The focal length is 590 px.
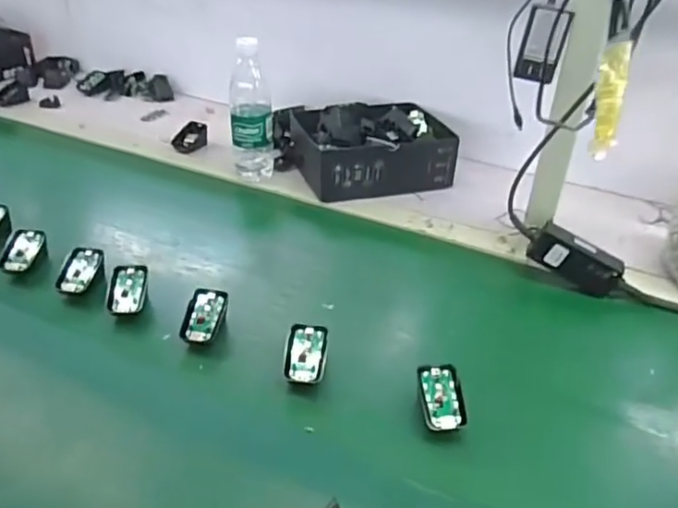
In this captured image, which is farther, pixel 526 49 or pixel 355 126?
pixel 355 126

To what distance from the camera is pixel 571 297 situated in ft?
2.675

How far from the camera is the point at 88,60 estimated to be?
1.446 metres

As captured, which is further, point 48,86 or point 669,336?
point 48,86

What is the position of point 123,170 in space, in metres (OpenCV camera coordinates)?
(-0.443, -0.172, 1.211)

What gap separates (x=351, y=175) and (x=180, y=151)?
0.367 metres

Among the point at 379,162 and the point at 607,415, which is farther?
the point at 379,162

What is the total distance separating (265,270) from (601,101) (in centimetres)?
54.0

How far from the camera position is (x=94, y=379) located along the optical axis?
64.5 cm

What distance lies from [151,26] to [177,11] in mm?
79

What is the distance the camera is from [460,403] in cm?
59.4

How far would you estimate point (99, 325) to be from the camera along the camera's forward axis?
72.5 centimetres

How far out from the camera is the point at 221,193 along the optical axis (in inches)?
44.06

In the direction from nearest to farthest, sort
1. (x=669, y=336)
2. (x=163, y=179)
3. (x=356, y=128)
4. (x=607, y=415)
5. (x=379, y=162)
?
(x=607, y=415) → (x=669, y=336) → (x=379, y=162) → (x=356, y=128) → (x=163, y=179)

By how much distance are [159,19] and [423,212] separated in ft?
2.882

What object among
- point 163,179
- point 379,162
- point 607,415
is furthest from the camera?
point 163,179

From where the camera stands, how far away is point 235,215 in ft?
3.454

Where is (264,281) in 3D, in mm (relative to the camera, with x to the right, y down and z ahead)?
(-98, 36, 777)

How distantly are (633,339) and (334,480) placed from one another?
45.1 centimetres

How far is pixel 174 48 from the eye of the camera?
1.436 meters

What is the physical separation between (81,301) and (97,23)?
942mm

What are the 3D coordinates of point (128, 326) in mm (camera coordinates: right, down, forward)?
(-255, 88, 716)

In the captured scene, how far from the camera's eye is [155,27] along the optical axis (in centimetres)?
141.4
